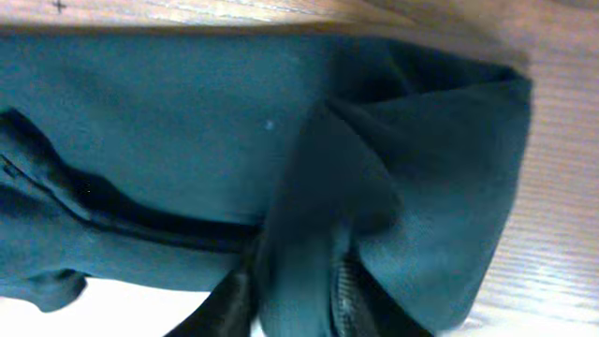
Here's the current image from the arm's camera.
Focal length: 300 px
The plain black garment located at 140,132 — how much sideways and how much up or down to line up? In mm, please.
Move 80 millimeters left and 23 millimeters up.
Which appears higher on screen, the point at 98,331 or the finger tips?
In the photo, the finger tips appear higher than the point at 98,331.
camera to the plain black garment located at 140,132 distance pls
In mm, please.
Its depth is about 155 millimeters.
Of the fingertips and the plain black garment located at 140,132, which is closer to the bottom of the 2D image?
The fingertips are closer to the bottom edge than the plain black garment located at 140,132.
